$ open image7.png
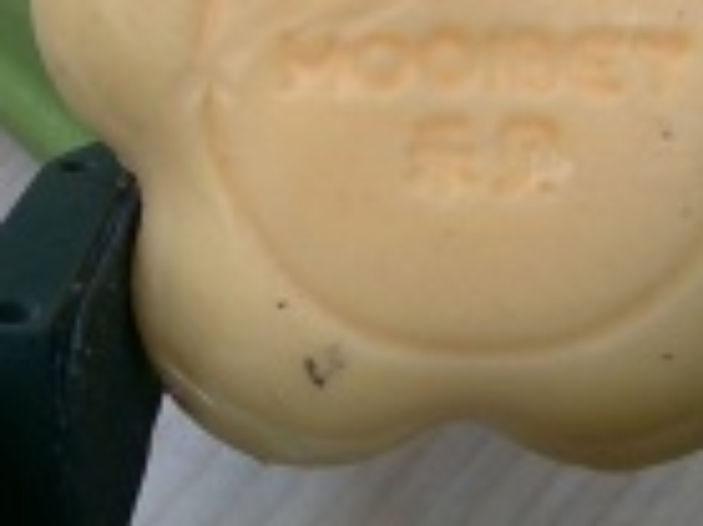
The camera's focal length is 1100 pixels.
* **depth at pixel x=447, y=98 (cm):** 6.3
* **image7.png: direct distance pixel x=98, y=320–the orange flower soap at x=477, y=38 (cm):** 3.0
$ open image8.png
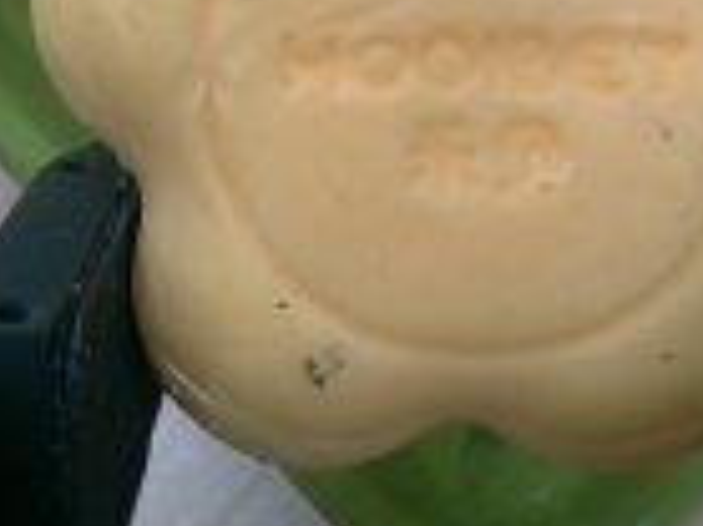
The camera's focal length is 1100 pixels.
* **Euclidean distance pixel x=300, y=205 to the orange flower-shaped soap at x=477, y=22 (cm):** 1.5
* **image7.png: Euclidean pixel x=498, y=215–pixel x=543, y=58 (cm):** 0.9
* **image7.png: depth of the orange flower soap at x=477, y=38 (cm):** 6.2
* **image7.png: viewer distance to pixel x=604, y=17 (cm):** 6.2
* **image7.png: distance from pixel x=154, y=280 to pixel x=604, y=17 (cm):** 3.2
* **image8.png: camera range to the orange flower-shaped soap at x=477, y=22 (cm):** 6.2
